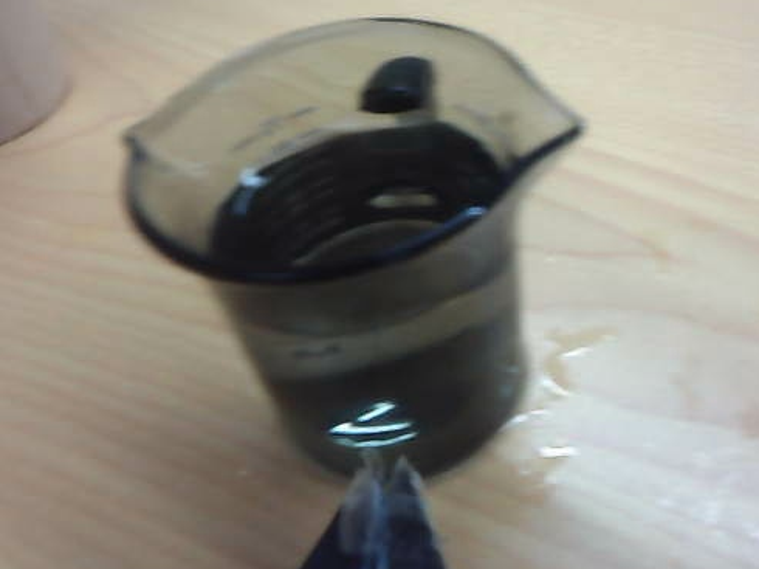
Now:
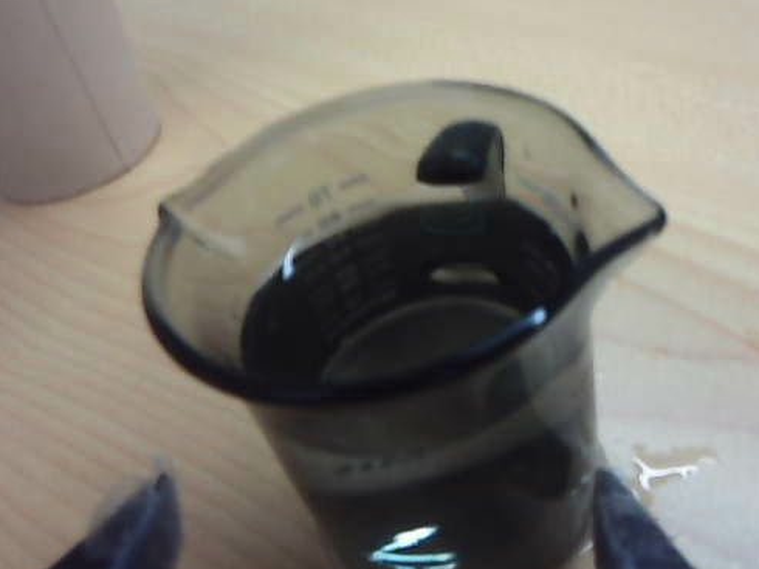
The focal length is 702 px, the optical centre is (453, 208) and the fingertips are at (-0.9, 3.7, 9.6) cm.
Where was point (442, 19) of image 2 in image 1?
out of view
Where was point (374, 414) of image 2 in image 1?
[341, 292]
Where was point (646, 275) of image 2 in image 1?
[556, 192]
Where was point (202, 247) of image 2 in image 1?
[167, 171]
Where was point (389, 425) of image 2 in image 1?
[353, 304]
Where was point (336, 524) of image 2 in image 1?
[301, 403]
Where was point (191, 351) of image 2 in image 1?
[175, 249]
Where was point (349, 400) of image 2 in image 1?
[320, 278]
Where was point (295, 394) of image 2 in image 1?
[270, 275]
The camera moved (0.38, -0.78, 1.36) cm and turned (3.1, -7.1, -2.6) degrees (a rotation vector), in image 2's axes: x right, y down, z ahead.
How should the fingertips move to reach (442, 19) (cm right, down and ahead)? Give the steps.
Same point in image 1: out of view, so can't triangulate
Depth by eye ≈ 27.1 cm
Right of the camera = (x - centre x) * depth / focal length = (442 - 453) * 27.1 / 702 = -0.4 cm
Down from the camera = (y - centre y) * depth / focal length = (19 - 208) * 27.1 / 702 = -7.3 cm
Offset = (right, down, depth) - fingertips = (-0.4, -7.3, 27.1) - (-0.9, 3.7, 9.6) = (0.5, -11.0, 17.5) cm
Between the fingers? no
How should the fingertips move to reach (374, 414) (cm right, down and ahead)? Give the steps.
Same point in image 1: (341, 292)
Lens distortion: small
Without the rotation = (341, 292) rotated by (-3.1, 7.1, 2.6) degrees = (424, 326)
Parallax in y = 326 - 414 = -88 px
Pixels from centre = 326 - 208 = 118 px
Depth = (focal length * move down - pixels from centre * move ahead) / parallax = (702 * (-0.78) - 118 * 1.36) / (-88) = (-547.56 - 160.48) / (-88) = -708.04 / (-88) = 8.0 cm
Right of the camera = (x - centre x) * depth / focal length = (374 - 453) * 8.0 / 702 = -0.9 cm
Down from the camera = (y - centre y) * depth / focal length = (414 - 208) * 8.0 / 702 = 2.3 cm
Offset = (right, down, depth) - fingertips = (-0.9, 2.3, 8.0) - (-0.9, 3.7, 9.6) = (0.0, -1.4, -1.6) cm
Between the fingers? no
